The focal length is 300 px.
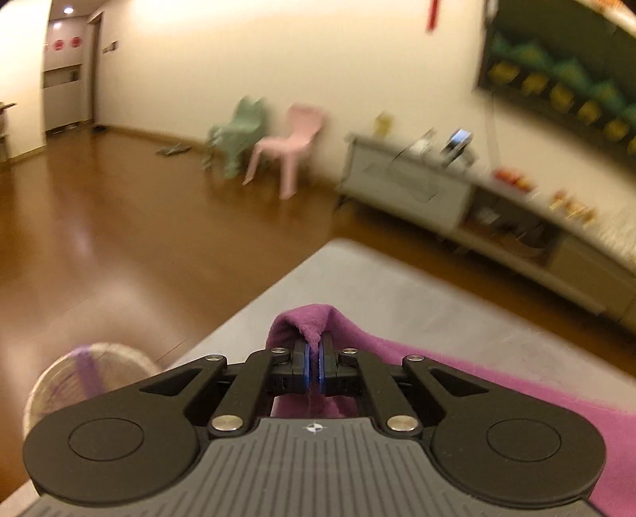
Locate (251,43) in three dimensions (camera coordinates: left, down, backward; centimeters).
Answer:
(48.3, -162.3, -165.6)

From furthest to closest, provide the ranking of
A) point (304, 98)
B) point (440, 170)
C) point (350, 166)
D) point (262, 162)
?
point (262, 162), point (304, 98), point (350, 166), point (440, 170)

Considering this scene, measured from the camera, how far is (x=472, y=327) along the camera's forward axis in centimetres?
32.9

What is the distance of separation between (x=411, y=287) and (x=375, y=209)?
1414 millimetres

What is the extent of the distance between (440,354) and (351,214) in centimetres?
139.9

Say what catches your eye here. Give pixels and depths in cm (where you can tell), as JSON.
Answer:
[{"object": "grey marble table", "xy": [398, 302], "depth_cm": 35.0}, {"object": "woven basket", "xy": [80, 374], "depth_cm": 38.5}, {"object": "purple knit garment", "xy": [530, 389]}]

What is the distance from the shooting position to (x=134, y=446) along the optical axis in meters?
0.049

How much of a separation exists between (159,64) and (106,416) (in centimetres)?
328.4

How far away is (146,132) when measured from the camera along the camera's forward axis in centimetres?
261.5

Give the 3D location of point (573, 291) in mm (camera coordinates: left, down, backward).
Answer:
(-1186, 97, -1019)

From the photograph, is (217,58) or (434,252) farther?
(217,58)

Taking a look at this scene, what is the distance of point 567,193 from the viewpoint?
3.719 ft

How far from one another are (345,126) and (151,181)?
4.273 feet

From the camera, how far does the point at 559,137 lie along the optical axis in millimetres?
1040

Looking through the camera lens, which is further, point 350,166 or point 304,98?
point 304,98

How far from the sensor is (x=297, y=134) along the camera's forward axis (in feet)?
5.841

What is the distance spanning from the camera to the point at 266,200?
1.639m

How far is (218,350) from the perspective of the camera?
257 millimetres
